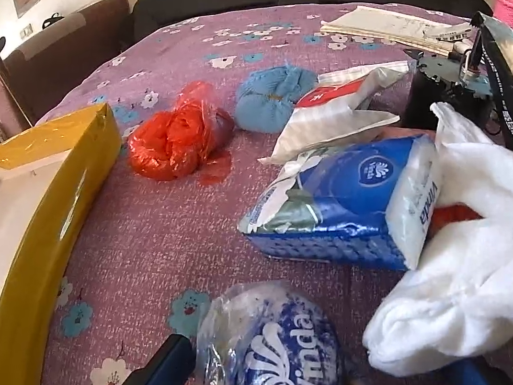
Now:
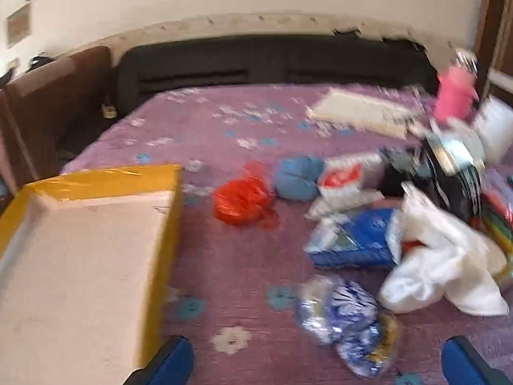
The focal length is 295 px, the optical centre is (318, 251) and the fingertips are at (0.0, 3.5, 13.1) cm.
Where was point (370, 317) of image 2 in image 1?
out of view
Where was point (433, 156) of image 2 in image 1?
[499, 55]
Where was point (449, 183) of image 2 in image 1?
out of view
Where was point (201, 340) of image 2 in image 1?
[78, 372]
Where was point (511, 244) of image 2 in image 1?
out of view
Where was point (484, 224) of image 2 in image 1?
out of view
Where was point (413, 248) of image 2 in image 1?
[451, 223]
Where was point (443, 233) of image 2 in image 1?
out of view
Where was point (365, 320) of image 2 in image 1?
out of view
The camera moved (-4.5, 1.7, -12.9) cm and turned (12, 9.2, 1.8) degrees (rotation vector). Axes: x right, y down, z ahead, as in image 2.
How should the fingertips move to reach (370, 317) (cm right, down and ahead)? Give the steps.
Same point in image 1: out of view, so can't triangulate
Estimated depth ≈ 18.2 cm
Right of the camera ≈ 3.4 cm
Down from the camera ≈ 4.2 cm
Offset = (right, down, depth) − fingertips = (3.4, 4.2, 18.2) − (0.0, 3.5, 13.1) = (3.4, 0.7, 5.1) cm
If I closed now, would that point be between the fingertips? no
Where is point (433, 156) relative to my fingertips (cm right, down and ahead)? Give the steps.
Same point in image 1: (499, 55)
Lens distortion: too large to triangulate
Estimated depth ≈ 25.3 cm
Right of the camera ≈ 10.9 cm
Down from the camera ≈ -9.0 cm
Offset = (right, down, depth) − fingertips = (10.9, -9.0, 25.3) − (0.0, 3.5, 13.1) = (10.9, -12.5, 12.2) cm
If I closed now, would that point be between the fingertips? no
